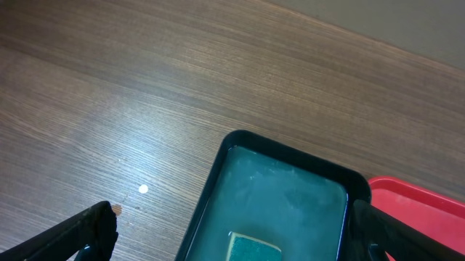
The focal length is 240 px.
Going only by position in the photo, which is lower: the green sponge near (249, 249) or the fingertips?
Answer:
The green sponge near (249, 249) is lower in the photo.
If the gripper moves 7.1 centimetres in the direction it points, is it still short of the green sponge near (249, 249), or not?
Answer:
yes
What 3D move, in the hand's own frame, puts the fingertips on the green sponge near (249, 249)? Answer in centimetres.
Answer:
It's 1.9 centimetres right, 15.2 centimetres down and 9.8 centimetres forward.
